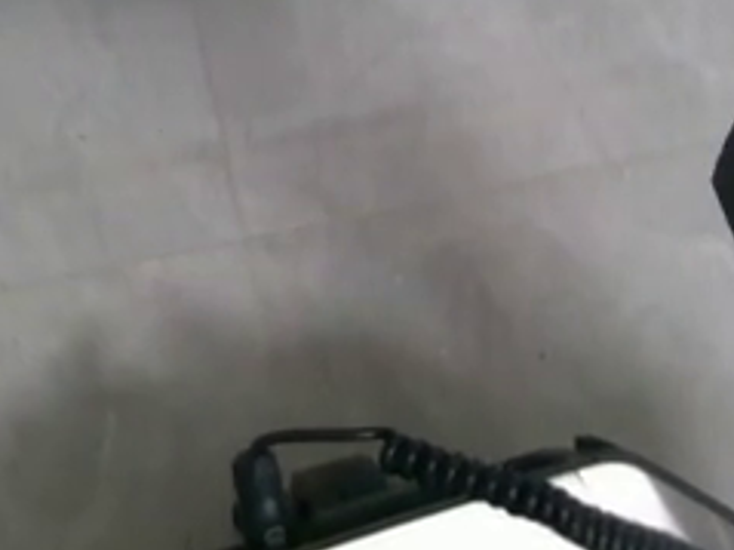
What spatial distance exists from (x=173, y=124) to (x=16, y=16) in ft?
0.45

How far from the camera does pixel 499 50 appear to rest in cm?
79.6

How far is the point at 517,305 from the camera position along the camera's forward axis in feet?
2.56

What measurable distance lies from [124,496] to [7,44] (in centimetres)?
33.0

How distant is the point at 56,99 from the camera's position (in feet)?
2.28

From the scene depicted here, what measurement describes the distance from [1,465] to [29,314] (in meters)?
0.10

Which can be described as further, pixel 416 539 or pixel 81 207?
pixel 81 207

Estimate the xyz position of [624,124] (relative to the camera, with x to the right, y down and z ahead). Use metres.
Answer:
(0.204, -0.124, 0.821)

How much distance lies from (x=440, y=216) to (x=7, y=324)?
1.076 ft

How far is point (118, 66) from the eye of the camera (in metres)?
0.71

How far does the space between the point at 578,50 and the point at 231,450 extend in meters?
0.42

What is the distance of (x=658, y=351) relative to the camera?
0.81 meters

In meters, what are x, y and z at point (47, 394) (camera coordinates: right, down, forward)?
(-0.224, 0.082, 0.680)

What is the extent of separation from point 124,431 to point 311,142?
9.87 inches

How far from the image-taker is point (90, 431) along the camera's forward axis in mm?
686

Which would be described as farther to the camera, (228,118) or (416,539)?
(228,118)

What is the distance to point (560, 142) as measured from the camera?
0.80 metres

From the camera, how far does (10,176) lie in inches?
26.90

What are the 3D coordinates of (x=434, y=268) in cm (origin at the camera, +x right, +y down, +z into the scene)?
(4.7, -0.7, 76.5)

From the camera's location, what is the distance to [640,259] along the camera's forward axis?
2.668 ft
